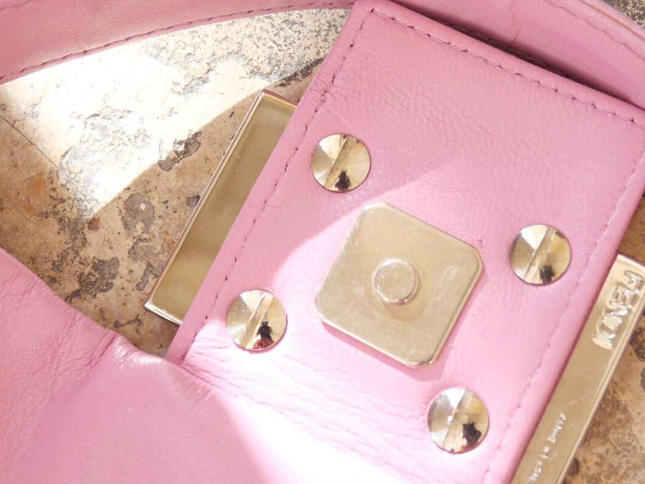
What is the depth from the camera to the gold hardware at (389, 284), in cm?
20.8
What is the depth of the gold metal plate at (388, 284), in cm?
20.8
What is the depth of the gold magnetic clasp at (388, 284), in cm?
20.8
